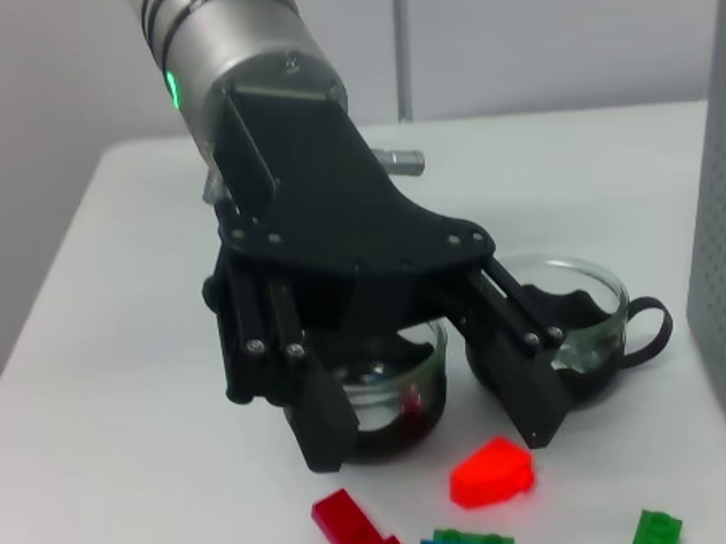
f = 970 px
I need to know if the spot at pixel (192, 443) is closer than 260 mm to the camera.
no
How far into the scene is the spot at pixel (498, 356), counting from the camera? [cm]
32.3 cm
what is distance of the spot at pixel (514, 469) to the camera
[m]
0.399 m
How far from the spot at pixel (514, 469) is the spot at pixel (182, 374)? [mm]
184 mm
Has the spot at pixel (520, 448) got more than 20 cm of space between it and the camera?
yes
